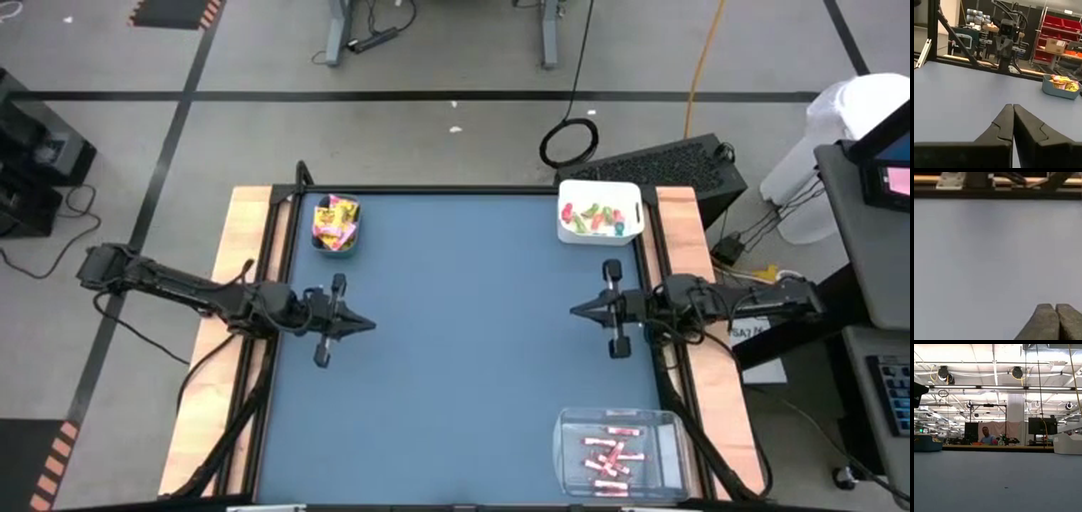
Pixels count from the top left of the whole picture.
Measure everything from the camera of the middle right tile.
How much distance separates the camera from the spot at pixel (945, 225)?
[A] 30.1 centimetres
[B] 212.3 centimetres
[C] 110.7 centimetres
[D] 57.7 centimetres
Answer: D
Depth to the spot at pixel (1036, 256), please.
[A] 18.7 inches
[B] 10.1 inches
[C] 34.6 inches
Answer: A
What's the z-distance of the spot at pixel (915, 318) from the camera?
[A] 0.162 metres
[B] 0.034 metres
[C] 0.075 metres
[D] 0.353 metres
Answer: D
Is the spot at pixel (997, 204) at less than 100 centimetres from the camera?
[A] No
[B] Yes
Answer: B
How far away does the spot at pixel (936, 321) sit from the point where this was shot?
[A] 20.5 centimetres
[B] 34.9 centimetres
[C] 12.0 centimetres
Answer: B
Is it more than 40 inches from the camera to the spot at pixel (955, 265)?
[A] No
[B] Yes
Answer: A
